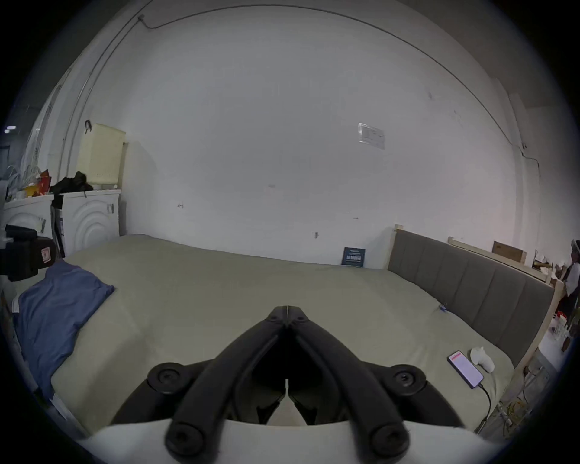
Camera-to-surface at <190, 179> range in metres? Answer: 1.025
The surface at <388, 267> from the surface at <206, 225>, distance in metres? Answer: 1.343
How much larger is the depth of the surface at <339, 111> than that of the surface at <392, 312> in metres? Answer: 0.412
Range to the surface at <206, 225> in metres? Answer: 1.088
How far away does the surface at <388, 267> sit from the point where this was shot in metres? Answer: 1.126
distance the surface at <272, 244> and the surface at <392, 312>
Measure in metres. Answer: 0.813
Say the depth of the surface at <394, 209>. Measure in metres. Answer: 1.138
